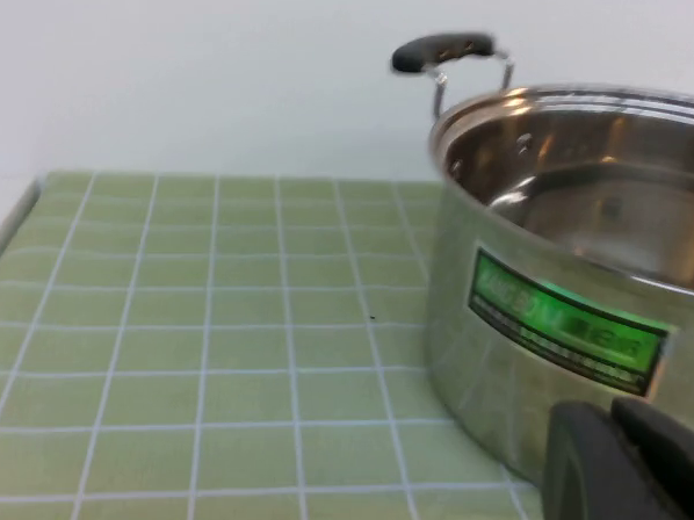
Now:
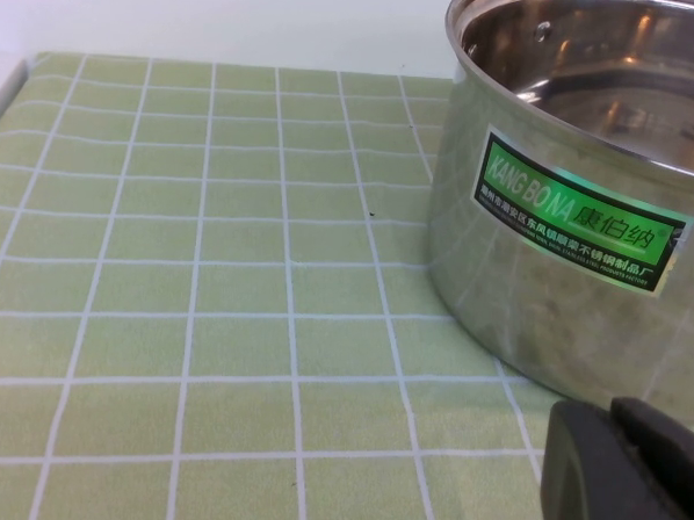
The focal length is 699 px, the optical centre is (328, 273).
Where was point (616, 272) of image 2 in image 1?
[609, 379]
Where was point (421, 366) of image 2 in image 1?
[426, 472]
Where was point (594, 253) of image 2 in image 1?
[586, 361]
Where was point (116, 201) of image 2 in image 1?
[125, 313]
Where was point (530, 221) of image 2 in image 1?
[522, 329]
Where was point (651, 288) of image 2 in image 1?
[643, 394]
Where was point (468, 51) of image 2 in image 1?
[451, 169]
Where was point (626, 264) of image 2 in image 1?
[617, 371]
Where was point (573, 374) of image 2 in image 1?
hidden
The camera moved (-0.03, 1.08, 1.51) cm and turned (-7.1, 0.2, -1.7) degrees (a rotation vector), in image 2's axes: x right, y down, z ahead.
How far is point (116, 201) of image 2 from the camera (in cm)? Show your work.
Same point in image 1: (125, 313)
Lens distortion: small
Without the rotation = (125, 313) rotated by (7.1, -0.2, 1.7) degrees = (122, 220)
Disparity in y = 220 - 201 = 19 px
Pixels from centre = 220 - 273 = -53 px
Depth = (focal length * move down - pixels from centre * move ahead) / disparity = (699 * 1.08 - (-53) * 1.51) / 19 = (754.92 - (-80.03)) / 19 = 834.95 / 19 = 43.9 cm
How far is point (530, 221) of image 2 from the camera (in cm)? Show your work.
Same point in image 1: (522, 329)
Lens distortion: small
Without the rotation = (522, 329) rotated by (7.1, -0.2, 1.7) degrees = (518, 248)
Disparity in y = 248 - 221 = 27 px
Pixels from centre = 248 - 273 = -25 px
Depth = (focal length * move down - pixels from centre * move ahead) / disparity = (699 * 1.08 - (-25) * 1.51) / 27 = (754.92 - (-37.75)) / 27 = 792.67 / 27 = 29.4 cm
